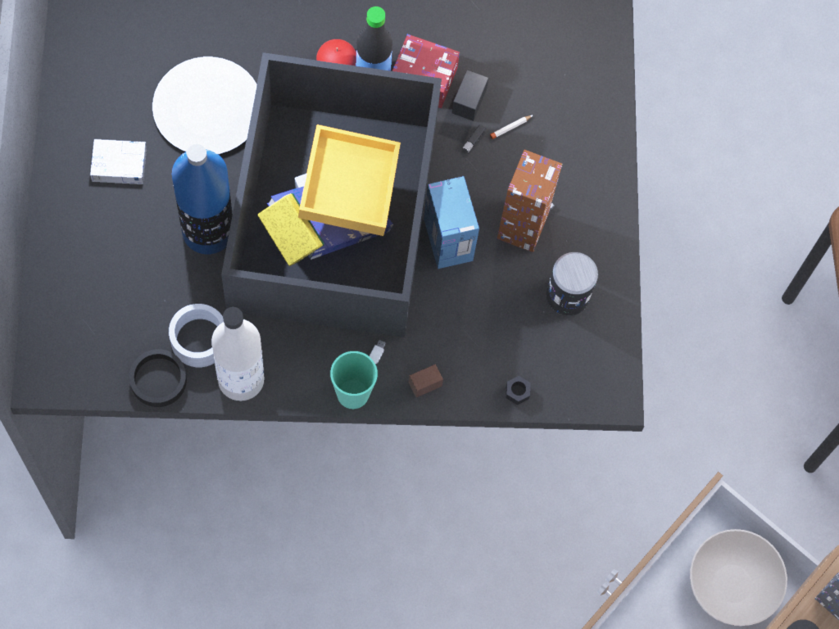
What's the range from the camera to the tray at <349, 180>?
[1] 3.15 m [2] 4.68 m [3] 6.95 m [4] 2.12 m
1

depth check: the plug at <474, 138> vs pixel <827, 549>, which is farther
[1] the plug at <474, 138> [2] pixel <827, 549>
2

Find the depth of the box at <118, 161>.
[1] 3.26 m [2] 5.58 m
1

